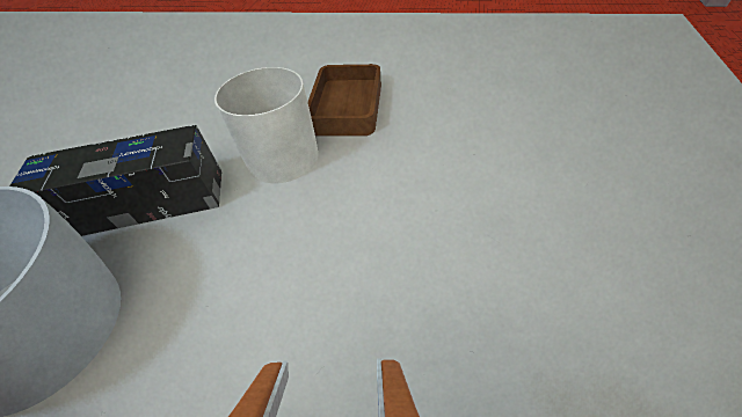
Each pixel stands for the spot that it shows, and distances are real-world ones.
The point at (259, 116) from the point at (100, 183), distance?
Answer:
6in
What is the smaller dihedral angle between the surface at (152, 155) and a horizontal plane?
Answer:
0 deg
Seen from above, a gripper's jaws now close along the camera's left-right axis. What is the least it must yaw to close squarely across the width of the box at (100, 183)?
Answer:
82 deg
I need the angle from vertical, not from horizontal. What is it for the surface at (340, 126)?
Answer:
0 deg
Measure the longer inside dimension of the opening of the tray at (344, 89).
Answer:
4in
